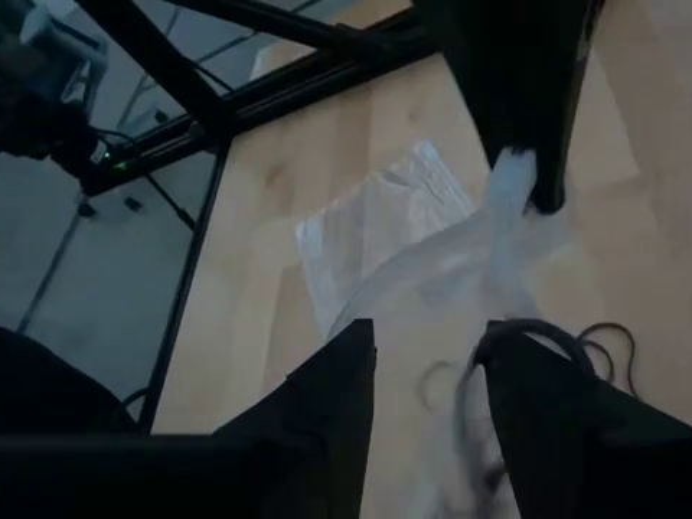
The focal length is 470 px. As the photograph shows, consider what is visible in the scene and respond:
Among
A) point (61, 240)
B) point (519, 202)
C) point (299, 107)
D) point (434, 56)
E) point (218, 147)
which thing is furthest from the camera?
point (61, 240)

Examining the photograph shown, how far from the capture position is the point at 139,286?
1838 mm

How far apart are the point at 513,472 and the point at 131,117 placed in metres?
2.976

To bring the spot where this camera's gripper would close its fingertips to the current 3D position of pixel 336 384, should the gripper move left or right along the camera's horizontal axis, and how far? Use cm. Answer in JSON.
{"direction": "left", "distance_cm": 2.0}

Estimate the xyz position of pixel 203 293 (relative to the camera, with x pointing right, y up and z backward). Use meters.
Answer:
(-0.140, -0.034, -0.477)

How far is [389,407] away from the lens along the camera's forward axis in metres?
0.310

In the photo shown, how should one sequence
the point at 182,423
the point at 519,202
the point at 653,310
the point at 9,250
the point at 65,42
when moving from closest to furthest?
the point at 519,202, the point at 653,310, the point at 182,423, the point at 65,42, the point at 9,250

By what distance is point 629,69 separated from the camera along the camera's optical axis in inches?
13.83

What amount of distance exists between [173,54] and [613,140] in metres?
0.457

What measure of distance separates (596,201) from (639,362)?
11.6 cm

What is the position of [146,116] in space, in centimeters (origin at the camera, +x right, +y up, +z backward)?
(-106.2, 76.7, -257.7)

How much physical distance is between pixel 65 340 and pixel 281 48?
1.719m

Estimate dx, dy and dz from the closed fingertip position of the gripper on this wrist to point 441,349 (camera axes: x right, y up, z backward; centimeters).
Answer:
(4.6, -4.1, -20.2)

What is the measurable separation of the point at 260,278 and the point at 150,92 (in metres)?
2.694

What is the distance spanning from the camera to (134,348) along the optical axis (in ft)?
5.480

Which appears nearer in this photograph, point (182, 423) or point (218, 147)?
point (182, 423)

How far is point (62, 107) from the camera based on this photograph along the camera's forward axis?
66.3 centimetres

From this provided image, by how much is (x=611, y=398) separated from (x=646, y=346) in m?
0.228

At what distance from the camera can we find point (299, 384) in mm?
73

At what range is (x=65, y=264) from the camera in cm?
222.9

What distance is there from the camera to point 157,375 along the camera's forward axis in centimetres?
44.7

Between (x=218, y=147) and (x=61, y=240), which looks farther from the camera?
(x=61, y=240)

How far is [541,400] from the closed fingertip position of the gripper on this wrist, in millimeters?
40

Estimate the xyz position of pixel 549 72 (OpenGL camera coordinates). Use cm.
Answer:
(4.2, 3.8, -9.3)

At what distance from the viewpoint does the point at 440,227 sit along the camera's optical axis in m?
0.369

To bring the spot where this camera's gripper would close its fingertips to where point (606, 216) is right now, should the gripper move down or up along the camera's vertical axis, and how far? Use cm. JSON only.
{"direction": "up", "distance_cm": 4.8}

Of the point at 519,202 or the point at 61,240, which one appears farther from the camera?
the point at 61,240
